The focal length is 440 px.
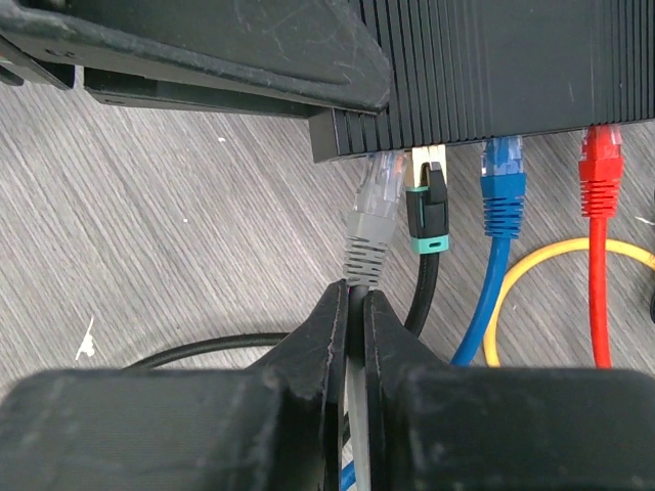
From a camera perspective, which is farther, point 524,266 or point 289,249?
point 289,249

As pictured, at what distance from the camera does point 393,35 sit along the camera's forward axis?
0.12m

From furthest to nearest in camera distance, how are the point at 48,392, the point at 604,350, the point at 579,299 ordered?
the point at 579,299 > the point at 604,350 > the point at 48,392

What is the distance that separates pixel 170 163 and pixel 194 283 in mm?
64

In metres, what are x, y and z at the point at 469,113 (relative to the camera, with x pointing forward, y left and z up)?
(0.126, -0.041, 0.039)

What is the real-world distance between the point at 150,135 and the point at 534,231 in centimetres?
20.2

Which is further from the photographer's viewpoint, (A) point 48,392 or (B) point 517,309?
(B) point 517,309

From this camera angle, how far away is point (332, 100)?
109 millimetres

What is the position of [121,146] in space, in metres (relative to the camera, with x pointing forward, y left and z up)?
(0.243, 0.108, 0.052)

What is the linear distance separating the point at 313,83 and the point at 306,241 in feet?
0.40

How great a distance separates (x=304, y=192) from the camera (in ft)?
0.74

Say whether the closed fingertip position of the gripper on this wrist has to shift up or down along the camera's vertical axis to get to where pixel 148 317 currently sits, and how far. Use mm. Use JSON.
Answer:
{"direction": "down", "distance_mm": 20}

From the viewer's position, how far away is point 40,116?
9.90 inches

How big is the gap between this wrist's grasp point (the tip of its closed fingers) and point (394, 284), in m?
0.07

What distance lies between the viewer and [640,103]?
0.14 meters

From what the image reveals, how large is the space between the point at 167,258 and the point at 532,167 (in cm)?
18.9

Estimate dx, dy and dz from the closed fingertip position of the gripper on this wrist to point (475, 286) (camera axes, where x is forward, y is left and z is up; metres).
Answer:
(0.060, -0.062, -0.003)

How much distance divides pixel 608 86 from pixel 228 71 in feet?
0.38

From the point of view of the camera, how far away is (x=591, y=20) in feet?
0.43

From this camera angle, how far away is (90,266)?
24.2 cm

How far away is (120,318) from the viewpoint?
0.24 meters

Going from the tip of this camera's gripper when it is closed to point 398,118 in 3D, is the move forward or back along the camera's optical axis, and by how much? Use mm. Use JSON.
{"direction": "back", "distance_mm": 28}

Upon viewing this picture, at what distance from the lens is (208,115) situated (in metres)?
0.24

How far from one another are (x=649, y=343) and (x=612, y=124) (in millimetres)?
111

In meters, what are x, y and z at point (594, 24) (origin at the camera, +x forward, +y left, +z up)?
(0.130, -0.083, 0.069)

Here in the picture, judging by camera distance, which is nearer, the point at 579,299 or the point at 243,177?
the point at 579,299

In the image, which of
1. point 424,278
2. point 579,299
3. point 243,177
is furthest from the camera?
point 243,177
